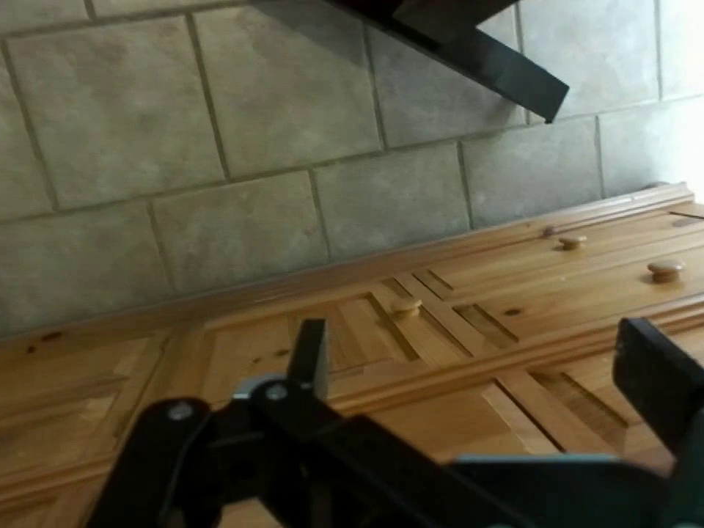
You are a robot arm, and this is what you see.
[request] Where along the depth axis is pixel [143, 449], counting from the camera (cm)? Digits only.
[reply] 9.7
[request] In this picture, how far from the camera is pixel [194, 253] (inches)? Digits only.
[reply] 39.1
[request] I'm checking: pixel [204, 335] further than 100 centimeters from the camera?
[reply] No
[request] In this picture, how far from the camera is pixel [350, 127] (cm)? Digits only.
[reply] 97.5
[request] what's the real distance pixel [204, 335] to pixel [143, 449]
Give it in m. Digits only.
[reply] 0.720
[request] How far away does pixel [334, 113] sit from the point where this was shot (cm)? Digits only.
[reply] 96.6
